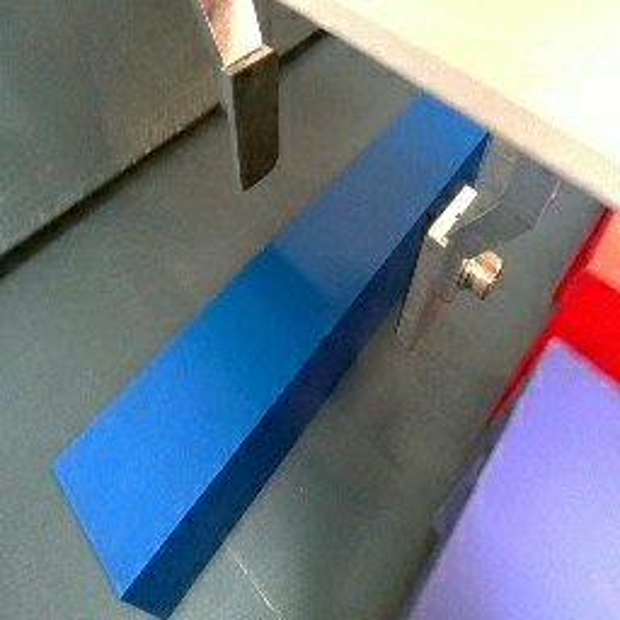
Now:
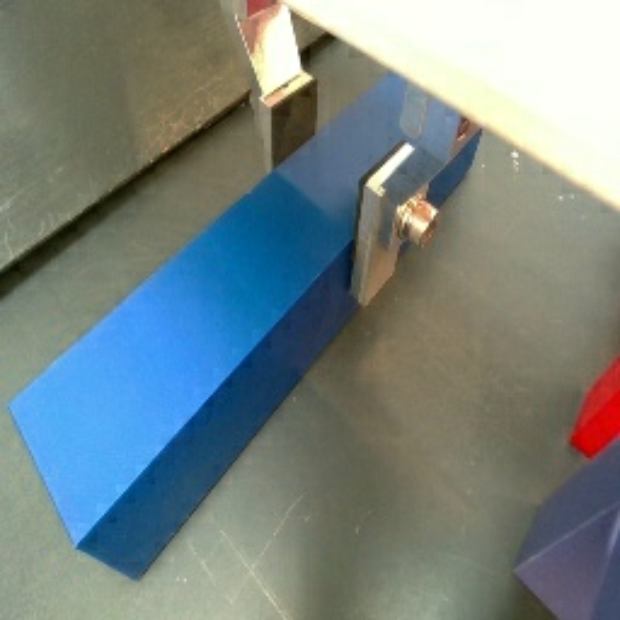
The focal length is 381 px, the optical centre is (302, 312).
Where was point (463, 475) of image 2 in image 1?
[398, 446]
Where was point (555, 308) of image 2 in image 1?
[489, 305]
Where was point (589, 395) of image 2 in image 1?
[509, 380]
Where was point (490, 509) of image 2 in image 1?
[418, 474]
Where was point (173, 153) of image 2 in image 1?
[154, 154]
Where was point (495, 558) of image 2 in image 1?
[419, 512]
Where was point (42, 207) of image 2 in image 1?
[33, 202]
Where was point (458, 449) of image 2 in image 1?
[396, 423]
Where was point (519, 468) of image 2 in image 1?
[445, 440]
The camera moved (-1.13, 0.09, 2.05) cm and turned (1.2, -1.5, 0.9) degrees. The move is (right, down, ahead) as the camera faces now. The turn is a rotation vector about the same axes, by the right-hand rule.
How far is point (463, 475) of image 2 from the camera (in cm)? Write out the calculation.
In image 1: (398, 446)
Lens distortion: small, but non-square pixels can throw off triangulation
Estimated depth ~ 12.4 cm
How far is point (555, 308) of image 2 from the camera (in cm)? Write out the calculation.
In image 1: (489, 305)
Lens distortion: small
Corrected for the turn = (489, 305) rotated by (-1.2, 1.5, -0.9) degrees = (501, 310)
Parallax in x = 501 - 555 = -54 px
Pixels from centre = 501 - 302 = 199 px
Depth = (focal length * move right - pixels from centre * move ahead) / parallax = (381 * (-1.13) - 199 * 2.05) / (-54) = (-430.53 - 407.95) / (-54) = -838.48 / (-54) = 15.5 cm
